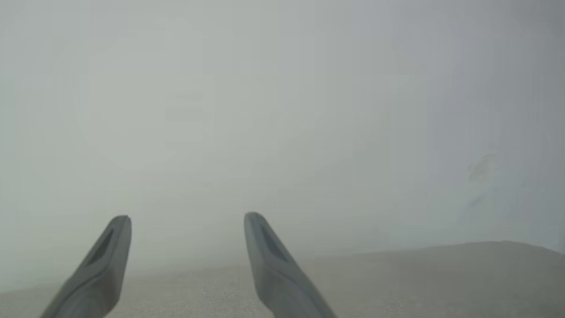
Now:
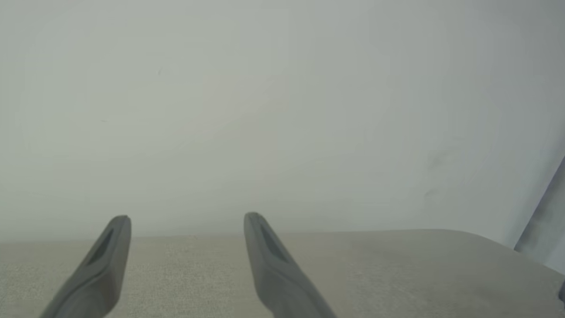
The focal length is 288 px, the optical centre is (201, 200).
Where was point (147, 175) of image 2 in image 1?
[184, 209]
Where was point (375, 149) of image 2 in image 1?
[411, 164]
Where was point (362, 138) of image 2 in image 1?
[396, 155]
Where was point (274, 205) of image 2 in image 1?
[312, 229]
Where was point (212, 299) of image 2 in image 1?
out of view
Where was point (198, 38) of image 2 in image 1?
[225, 78]
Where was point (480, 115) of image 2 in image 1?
[519, 119]
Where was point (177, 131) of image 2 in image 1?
[210, 166]
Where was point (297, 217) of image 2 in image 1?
[336, 239]
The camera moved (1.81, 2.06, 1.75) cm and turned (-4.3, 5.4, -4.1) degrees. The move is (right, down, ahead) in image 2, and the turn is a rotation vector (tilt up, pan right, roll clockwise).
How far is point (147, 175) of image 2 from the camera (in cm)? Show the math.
Same point in image 1: (184, 209)
Lens distortion: small
Without the rotation = (184, 209) rotated by (4.3, -5.4, 4.1) degrees = (157, 185)
Disparity in x = 157 - 147 = 10 px
Pixels from centre = 157 - 201 = -44 px
Depth = (focal length * move right - pixels from centre * move ahead) / disparity = (288 * 1.81 - (-44) * 1.75) / 10 = (521.28 - (-77)) / 10 = 598.28 / 10 = 59.8 cm
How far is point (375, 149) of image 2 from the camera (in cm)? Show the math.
Same point in image 1: (411, 164)
Lens distortion: small
Without the rotation = (411, 164) rotated by (4.3, -5.4, 4.1) degrees = (376, 158)
Disparity in y = 158 - 149 = 9 px, too small to triangulate
Depth by eye ≈ 67.1 cm
